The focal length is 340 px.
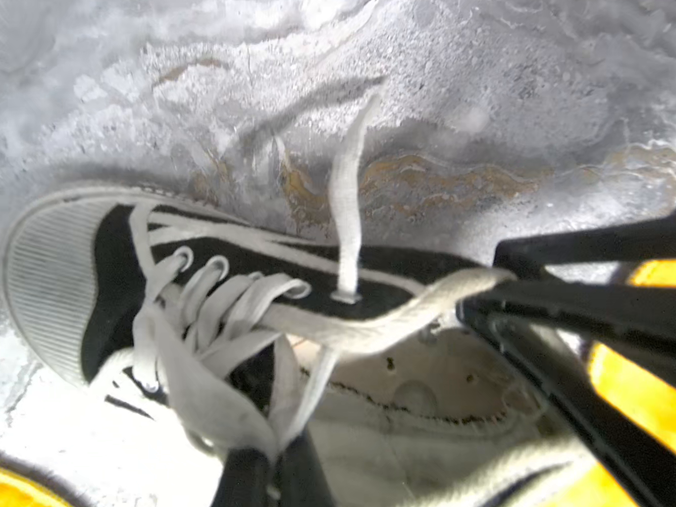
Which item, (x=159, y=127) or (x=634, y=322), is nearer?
(x=634, y=322)

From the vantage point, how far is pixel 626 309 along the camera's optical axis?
9.6 cm

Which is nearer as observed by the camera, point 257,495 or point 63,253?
point 257,495

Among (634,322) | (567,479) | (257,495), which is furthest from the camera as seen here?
(567,479)

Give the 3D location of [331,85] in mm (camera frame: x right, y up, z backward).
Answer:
(-4, 75, -157)

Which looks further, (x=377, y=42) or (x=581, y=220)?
(x=581, y=220)

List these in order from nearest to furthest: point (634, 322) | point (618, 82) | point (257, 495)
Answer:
point (257, 495), point (634, 322), point (618, 82)

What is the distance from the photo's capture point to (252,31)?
146 millimetres

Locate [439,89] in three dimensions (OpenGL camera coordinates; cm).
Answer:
(4.7, 7.3, -16.6)

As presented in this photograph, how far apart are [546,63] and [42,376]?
0.286 meters

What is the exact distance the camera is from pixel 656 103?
0.185 m

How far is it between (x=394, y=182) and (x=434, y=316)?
74mm

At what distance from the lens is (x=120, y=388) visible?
0.497 feet

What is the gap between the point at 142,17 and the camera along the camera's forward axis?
0.136 metres

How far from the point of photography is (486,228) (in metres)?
0.181

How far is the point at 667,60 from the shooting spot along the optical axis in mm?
182

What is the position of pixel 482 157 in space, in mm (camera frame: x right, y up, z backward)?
(67, 44, -175)

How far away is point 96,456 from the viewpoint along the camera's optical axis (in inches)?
6.54

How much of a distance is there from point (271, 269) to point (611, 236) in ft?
0.360

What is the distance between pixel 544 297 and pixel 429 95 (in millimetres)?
101

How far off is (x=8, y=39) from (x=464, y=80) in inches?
8.56

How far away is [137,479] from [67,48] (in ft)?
0.678

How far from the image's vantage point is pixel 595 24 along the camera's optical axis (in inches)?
6.84
